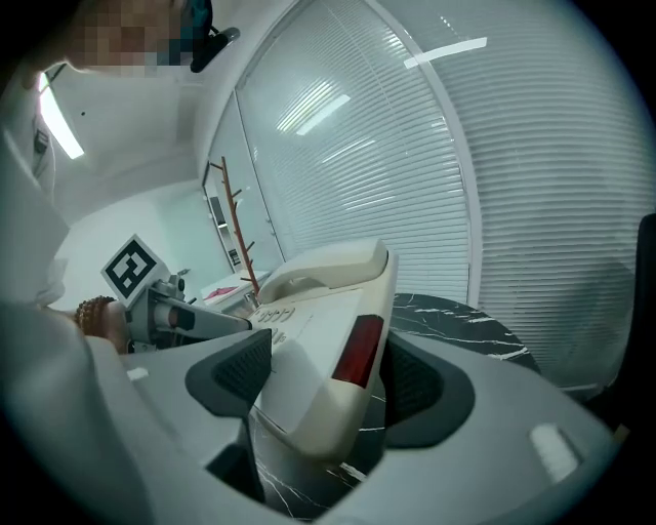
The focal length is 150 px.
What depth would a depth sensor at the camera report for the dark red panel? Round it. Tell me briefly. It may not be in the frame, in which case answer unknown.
Close to 6 centimetres.
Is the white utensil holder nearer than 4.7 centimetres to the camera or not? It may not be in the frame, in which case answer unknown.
unknown
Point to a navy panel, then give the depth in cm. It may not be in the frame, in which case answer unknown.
unknown
